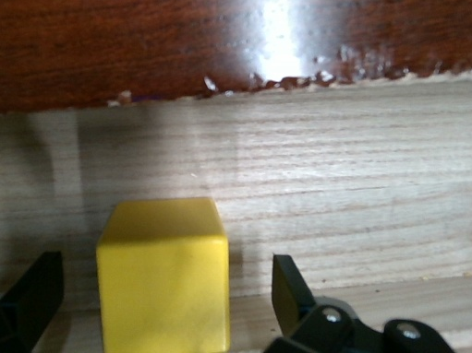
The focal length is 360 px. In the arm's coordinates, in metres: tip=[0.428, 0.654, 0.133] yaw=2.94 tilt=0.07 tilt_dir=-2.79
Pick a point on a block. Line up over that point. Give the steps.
Block: at (165, 275)
Spot straight below the gripper: (170, 263)
Error right in the image ≈ -0.002 m
Error up in the image ≈ 0.010 m (measured parallel to the ground, though from here the point appears below the landing spot)
Image right, in the arm's axes = (cos(yaw), sin(yaw)) = (cos(2.94), sin(2.94)) = (-0.980, 0.200)
Image up, in the arm's axes = (-sin(yaw), cos(yaw)) = (-0.200, -0.980)
Move = error right * image right + error up * image up = -0.002 * (-0.980, 0.200) + 0.010 * (-0.200, -0.980) = (0.000, -0.010) m
Goal = tip + move = (0.428, 0.654) + (0.000, -0.010) = (0.428, 0.644) m
Length of the move = sqrt(0.000^2 + (-0.010)^2) = 0.010 m
Lined up before moving (within 0.02 m)? 0.010 < 0.02, so yes
